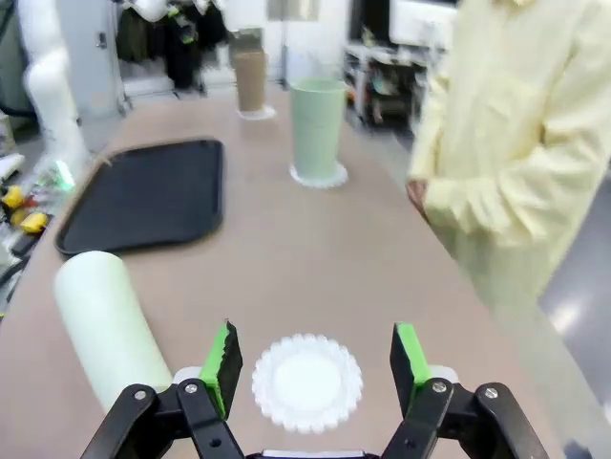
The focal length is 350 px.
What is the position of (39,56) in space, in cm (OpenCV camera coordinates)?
(-68.8, -46.6, 59.7)

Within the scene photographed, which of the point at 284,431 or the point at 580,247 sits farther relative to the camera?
the point at 580,247

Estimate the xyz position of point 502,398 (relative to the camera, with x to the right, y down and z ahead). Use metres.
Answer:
(0.062, 0.051, 0.090)

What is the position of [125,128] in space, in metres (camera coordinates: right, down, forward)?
(-0.486, -0.294, 0.801)

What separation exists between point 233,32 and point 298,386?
4.073 meters

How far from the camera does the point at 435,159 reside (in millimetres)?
689

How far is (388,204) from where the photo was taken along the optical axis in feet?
1.677

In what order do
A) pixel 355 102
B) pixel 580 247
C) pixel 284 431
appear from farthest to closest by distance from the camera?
pixel 355 102 → pixel 580 247 → pixel 284 431

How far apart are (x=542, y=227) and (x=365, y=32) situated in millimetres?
3218

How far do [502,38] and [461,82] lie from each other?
0.134 meters

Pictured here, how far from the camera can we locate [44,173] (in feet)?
2.510

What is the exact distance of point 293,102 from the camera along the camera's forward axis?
48.4 cm

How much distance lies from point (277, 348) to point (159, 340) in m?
0.120

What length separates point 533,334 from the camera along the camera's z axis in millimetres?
1245

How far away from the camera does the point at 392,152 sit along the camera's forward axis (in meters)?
2.612

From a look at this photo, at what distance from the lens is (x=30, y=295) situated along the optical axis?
34.7 cm

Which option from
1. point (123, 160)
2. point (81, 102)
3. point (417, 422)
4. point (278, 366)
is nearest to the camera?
point (417, 422)

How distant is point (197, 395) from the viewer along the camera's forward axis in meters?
0.098

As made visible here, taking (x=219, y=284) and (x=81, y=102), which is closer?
(x=219, y=284)

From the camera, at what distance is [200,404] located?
94 mm

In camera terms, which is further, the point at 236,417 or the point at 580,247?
the point at 580,247

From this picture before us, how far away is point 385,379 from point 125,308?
0.238 m

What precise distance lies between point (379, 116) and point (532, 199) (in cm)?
261.6
